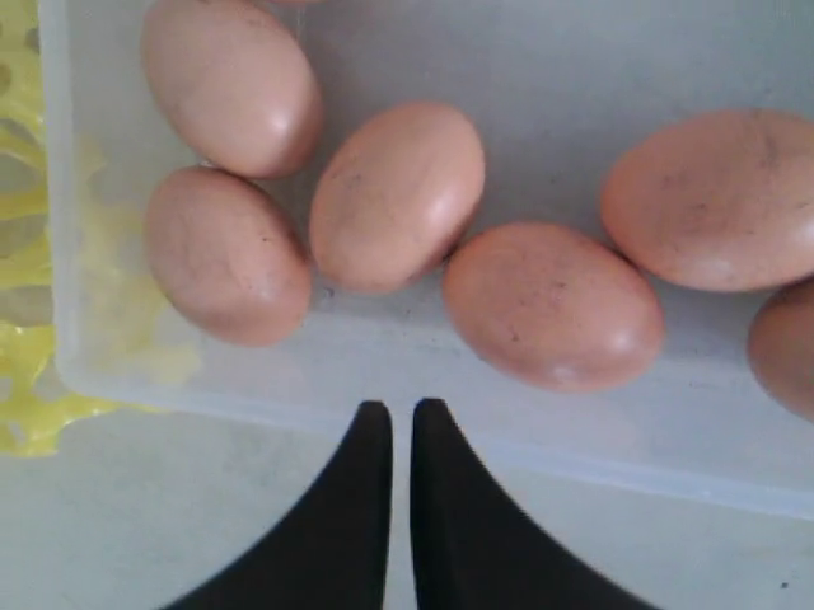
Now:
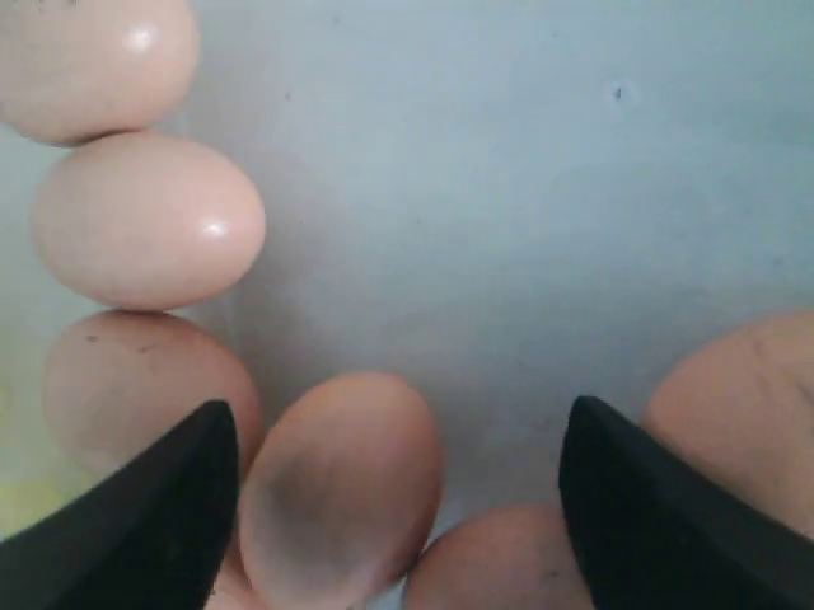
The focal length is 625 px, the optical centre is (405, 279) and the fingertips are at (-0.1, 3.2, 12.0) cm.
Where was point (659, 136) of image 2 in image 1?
out of view
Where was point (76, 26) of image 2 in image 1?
out of view
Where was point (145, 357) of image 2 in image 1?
[252, 31]
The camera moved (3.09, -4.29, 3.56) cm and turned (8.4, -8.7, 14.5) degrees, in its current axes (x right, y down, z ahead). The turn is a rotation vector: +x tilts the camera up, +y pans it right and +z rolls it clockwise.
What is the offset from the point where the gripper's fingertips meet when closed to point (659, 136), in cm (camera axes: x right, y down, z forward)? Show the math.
Same point in image 1: out of view, so can't triangulate
Depth ≈ 13.6 cm
Right of the camera = (x - centre x) · depth / focal length = (659 - 405) · 13.6 / 625 = 5.5 cm
Down from the camera = (y - centre y) · depth / focal length = (136 - 279) · 13.6 / 625 = -3.1 cm
From the fingertips = (right, down, depth) - fingertips = (5.5, -3.1, 13.6) - (-0.1, 3.2, 12.0) = (5.6, -6.3, 1.6) cm
Would the fingertips close on that exact spot? no
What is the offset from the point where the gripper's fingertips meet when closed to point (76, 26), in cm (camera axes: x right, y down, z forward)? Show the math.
Same point in image 1: out of view, so can't triangulate
Depth ≈ 13.5 cm
Right of the camera = (x - centre x) · depth / focal length = (76 - 405) · 13.5 / 625 = -7.1 cm
Down from the camera = (y - centre y) · depth / focal length = (26 - 279) · 13.5 / 625 = -5.5 cm
From the fingertips = (right, down, depth) - fingertips = (-7.1, -5.5, 13.5) - (-0.1, 3.2, 12.0) = (-7.0, -8.7, 1.5) cm
Would the fingertips close on that exact spot? no
